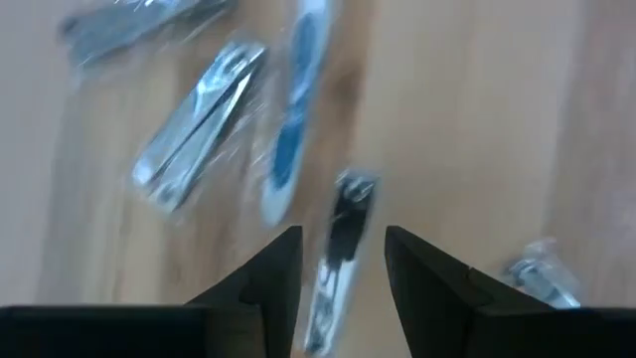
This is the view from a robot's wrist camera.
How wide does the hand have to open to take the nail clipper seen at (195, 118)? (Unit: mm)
25mm
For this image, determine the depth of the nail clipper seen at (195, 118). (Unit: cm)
14.0cm
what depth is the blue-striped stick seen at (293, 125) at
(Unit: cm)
13.9cm
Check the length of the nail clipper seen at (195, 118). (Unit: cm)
8.2cm
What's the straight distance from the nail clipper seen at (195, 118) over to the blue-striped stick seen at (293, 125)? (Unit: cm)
4.3cm
